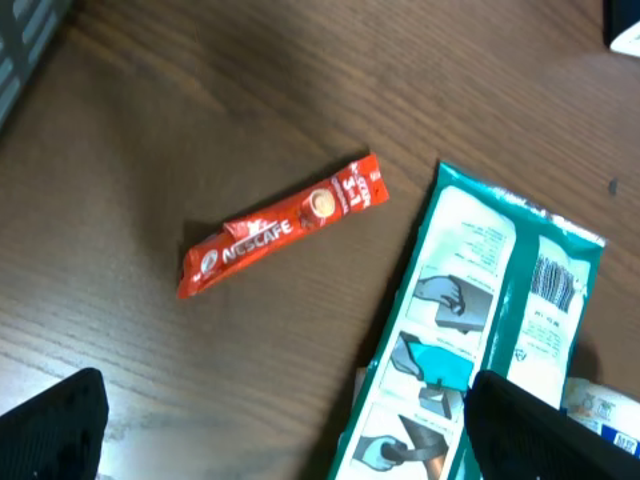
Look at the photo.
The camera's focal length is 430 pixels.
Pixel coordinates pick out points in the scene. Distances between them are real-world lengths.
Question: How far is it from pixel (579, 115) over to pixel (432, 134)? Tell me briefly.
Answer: Roughly 15.4 cm.

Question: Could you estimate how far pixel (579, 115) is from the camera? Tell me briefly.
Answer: 39.2 cm.

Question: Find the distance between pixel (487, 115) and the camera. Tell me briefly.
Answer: 35.3 cm from the camera.

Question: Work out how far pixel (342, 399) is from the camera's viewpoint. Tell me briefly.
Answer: Roughly 29.3 cm.

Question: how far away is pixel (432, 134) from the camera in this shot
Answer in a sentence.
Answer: Its depth is about 33.2 cm.

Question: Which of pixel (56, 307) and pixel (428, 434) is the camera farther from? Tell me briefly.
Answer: Probably pixel (428, 434).

